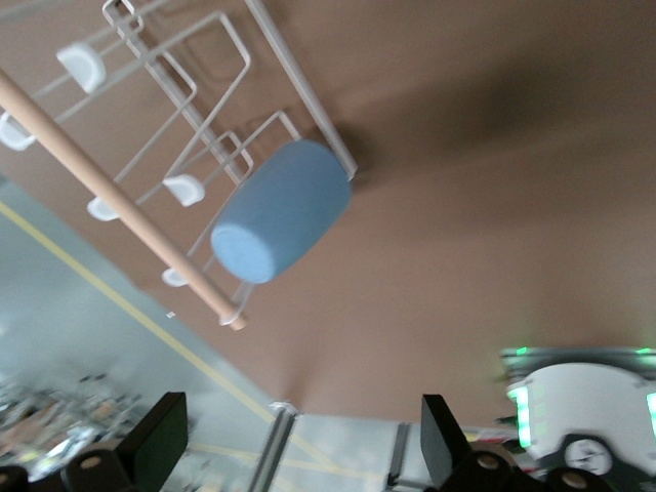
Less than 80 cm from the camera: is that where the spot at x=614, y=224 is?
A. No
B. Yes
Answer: B.
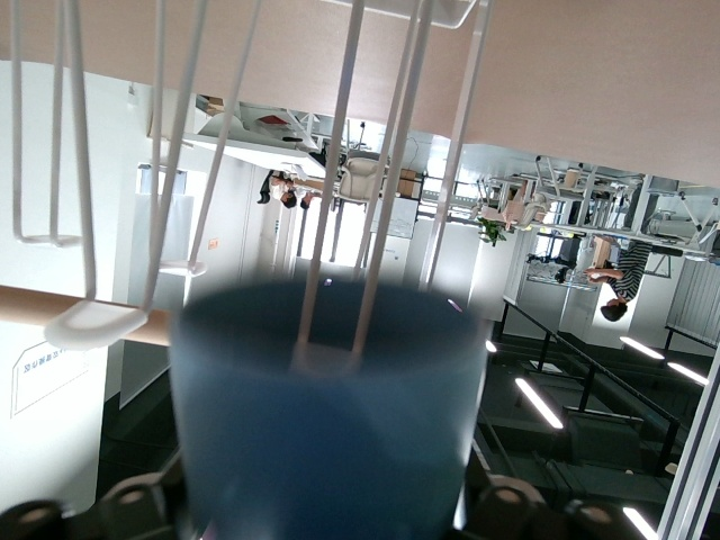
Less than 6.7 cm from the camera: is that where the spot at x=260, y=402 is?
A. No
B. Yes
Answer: A.
